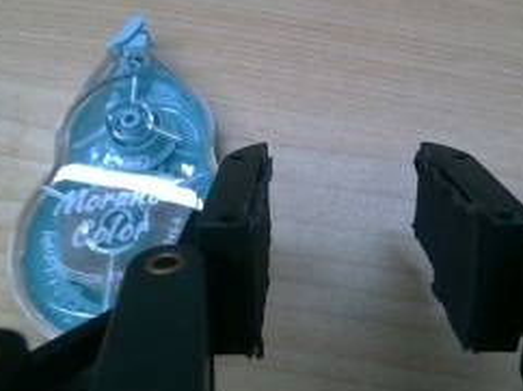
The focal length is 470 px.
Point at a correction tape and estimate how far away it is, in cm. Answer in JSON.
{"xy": [122, 191], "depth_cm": 11.3}
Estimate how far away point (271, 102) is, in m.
0.144
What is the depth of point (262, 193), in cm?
8.3
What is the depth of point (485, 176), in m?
0.082
